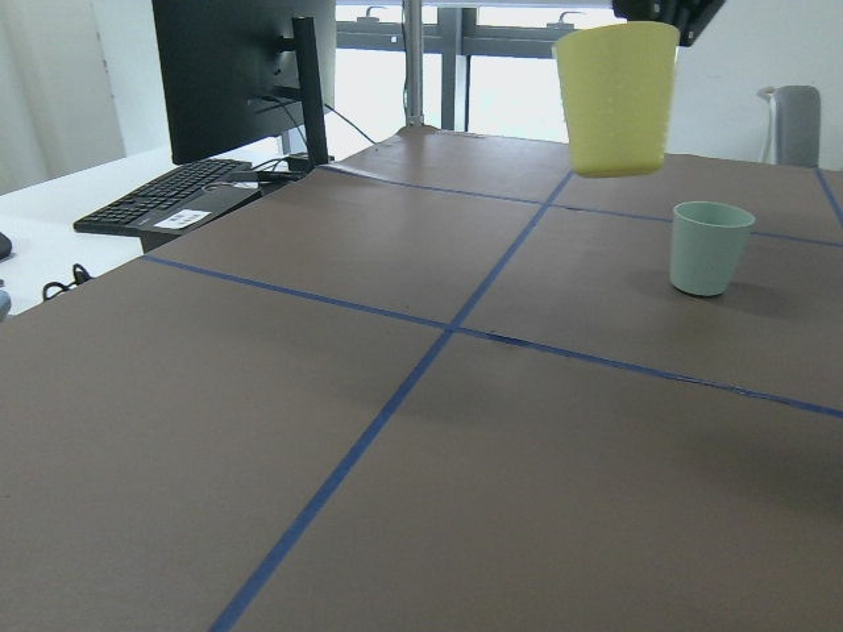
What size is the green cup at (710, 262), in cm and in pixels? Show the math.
Actual size ≈ 10.0 cm
Edges: (708, 295), (714, 203)
Size in pixels = √((714 − 708)² + (295 − 203)²) = 92 px
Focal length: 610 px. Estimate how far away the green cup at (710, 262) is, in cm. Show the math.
Depth = focal length × actual size / size in pixels = 610 × 10.0 / 92 = 66.3 cm
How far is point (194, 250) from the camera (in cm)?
75.2
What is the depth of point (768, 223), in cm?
85.1
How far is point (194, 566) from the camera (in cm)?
35.4
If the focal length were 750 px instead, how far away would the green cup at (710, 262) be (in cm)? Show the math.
Depth = focal length × actual size / size in pixels = 750 × 10.0 / 92 = 81.5 cm
